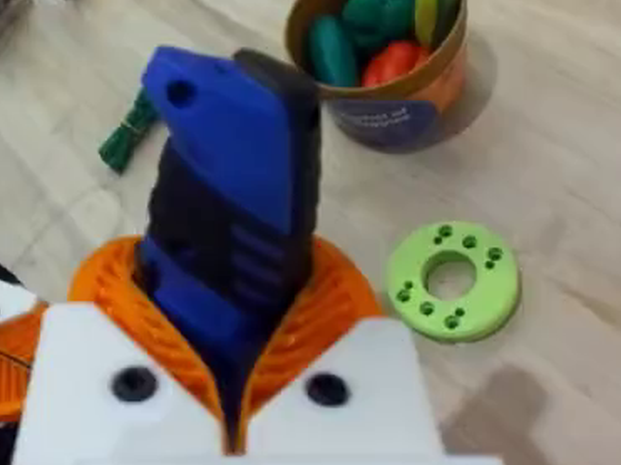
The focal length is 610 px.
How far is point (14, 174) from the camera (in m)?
0.712
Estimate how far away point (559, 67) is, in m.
0.489
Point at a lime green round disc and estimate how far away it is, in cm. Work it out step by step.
Location: (454, 321)
Edges: (453, 221), (453, 342)
Size in the image = 342 - 221 = 121 px
Real size: about 8.9 cm
Depth = focal length * real size / size in the image = 610 * 8.9 / 121 = 44.9 cm
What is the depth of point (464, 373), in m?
0.422
